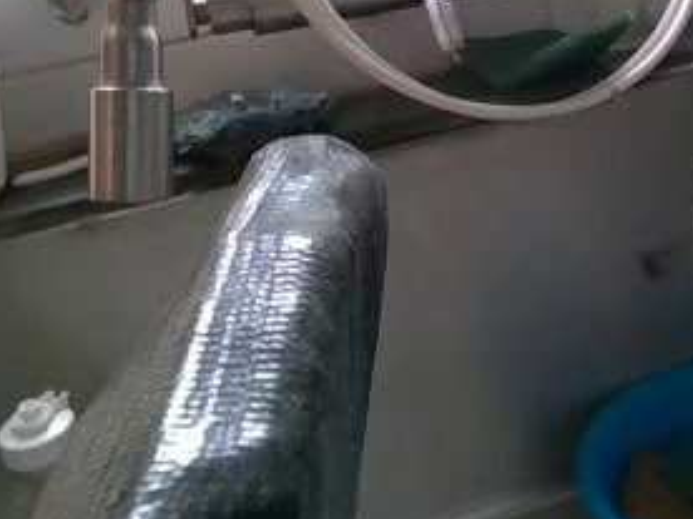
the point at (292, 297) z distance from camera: 7.0 centimetres.
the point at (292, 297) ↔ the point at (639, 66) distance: 42.6 centimetres.
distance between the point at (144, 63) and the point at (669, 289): 33.1 centimetres.
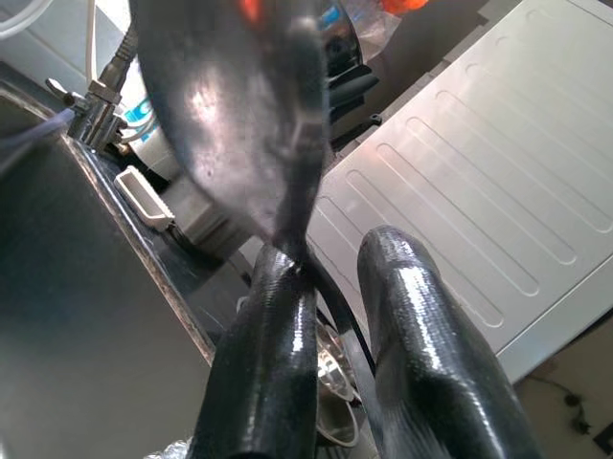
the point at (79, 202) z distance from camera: 41.1 centimetres.
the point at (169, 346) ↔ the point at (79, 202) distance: 19.4 centimetres.
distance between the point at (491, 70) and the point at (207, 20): 82.9 centimetres.
